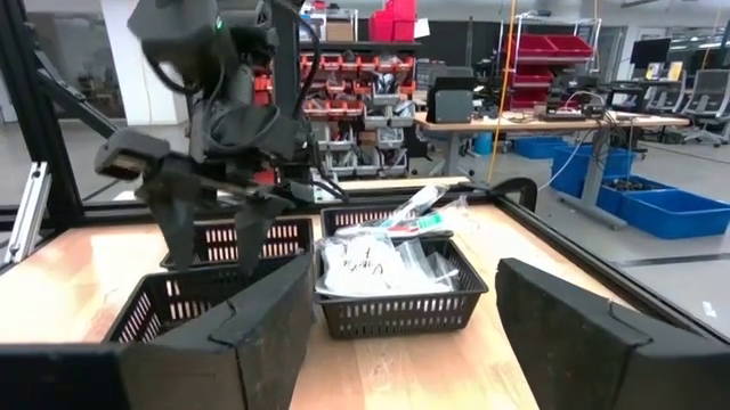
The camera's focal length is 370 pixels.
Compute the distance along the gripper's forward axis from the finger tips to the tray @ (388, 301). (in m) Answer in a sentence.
Only counting the approach direction, the tray @ (388, 301) is forward of the fingertip plane by 0.176 metres.
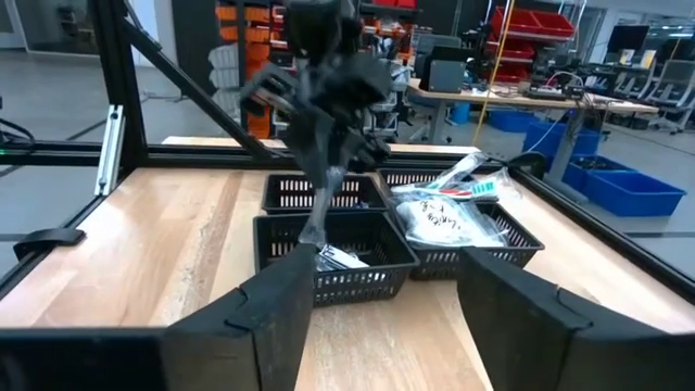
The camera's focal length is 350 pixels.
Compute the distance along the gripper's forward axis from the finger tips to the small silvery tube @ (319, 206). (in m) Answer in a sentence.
Only counting the approach direction, the small silvery tube @ (319, 206) is forward of the fingertip plane by 0.223 metres.
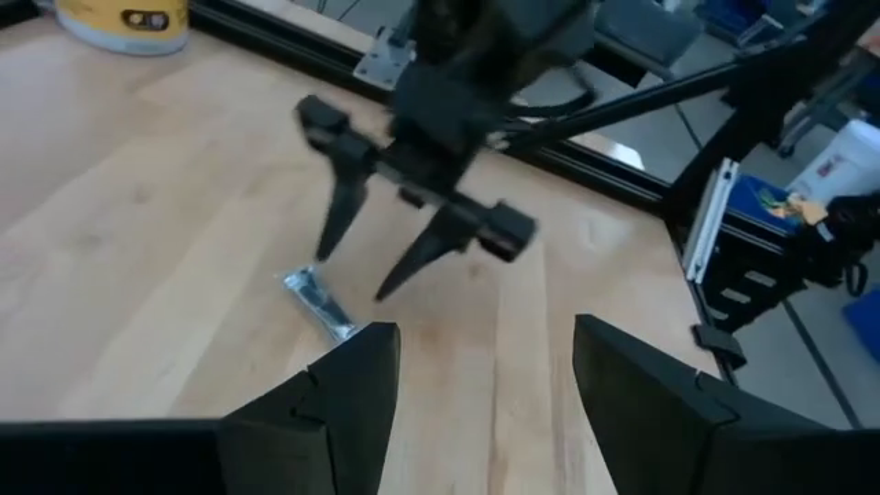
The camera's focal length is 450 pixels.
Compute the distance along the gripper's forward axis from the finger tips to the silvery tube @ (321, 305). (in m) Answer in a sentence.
Only counting the approach direction, the silvery tube @ (321, 305) is forward of the fingertip plane by 0.185 metres.
